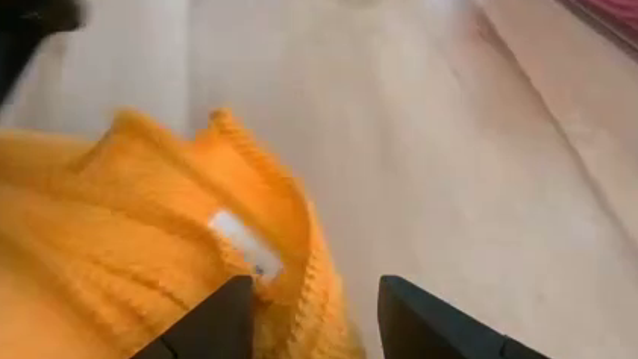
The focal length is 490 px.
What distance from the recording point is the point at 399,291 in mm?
97

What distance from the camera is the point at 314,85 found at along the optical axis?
184 millimetres

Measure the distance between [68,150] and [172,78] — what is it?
0.175ft

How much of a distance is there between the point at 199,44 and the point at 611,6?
18.9 cm

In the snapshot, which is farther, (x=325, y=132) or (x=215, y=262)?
(x=325, y=132)

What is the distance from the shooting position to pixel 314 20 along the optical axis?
21.2cm

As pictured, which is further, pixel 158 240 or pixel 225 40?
pixel 225 40

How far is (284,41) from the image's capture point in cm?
19.8

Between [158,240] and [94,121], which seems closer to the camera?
[158,240]

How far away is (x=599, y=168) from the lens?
0.182m

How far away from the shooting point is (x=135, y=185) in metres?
0.125

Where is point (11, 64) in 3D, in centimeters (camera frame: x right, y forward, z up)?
(-7.0, 10.7, 2.6)

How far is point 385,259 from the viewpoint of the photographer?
0.457 ft

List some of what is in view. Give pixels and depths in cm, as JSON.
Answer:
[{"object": "small white tag", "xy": [247, 252], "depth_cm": 11.9}]

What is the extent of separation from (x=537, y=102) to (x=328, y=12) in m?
0.093

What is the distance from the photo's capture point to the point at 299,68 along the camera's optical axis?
18.8 centimetres

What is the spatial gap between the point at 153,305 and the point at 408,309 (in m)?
0.057

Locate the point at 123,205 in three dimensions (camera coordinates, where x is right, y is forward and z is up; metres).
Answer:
(-0.050, 0.122, -0.007)
